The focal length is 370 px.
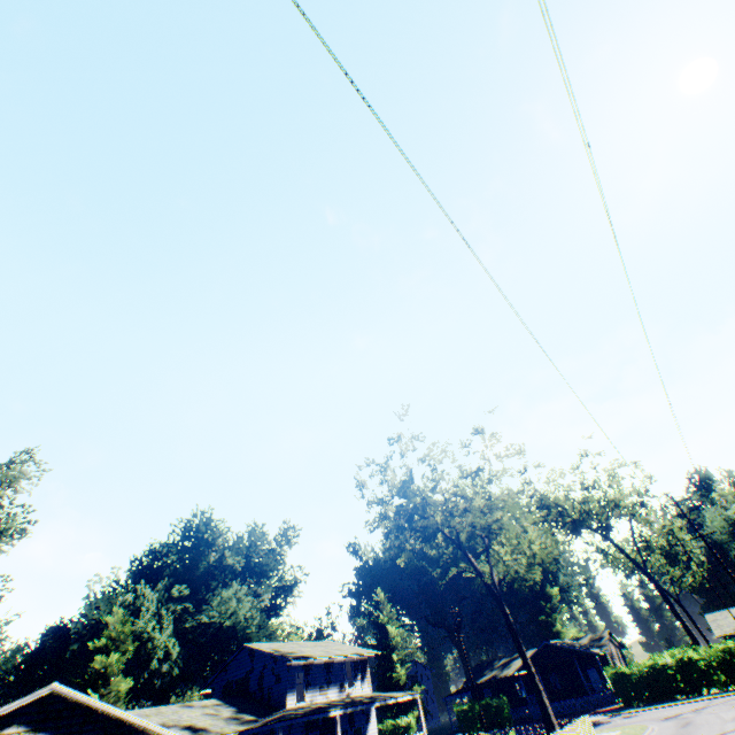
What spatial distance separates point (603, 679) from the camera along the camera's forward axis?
45719 mm

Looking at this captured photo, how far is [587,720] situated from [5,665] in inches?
2314

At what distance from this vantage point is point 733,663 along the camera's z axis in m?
32.5

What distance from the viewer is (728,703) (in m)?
26.4

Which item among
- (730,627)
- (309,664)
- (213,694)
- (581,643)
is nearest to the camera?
(309,664)

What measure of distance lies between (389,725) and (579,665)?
84.8ft

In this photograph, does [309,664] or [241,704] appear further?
[309,664]

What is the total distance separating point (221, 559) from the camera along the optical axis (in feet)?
160

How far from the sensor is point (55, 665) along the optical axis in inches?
1610

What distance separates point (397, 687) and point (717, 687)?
3867 cm

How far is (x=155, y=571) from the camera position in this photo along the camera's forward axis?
1934 inches

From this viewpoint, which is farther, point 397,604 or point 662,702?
point 397,604

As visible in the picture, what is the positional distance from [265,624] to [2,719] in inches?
1439

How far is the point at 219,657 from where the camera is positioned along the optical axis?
44.9 metres

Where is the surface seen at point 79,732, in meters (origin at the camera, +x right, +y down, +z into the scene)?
(-11.18, 14.17, 14.28)

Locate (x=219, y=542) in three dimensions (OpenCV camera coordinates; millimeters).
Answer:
(-20392, 24200, 50781)

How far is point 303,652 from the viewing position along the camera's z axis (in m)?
31.3

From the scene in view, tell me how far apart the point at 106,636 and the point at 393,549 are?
181 ft

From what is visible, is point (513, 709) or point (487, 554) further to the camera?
point (513, 709)

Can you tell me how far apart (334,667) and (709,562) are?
248 ft

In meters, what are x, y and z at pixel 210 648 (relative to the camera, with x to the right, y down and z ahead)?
(-19.09, 34.19, 44.75)

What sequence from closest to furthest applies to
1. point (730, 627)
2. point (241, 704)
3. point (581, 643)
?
point (241, 704)
point (730, 627)
point (581, 643)

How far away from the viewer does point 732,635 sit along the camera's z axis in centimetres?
4262
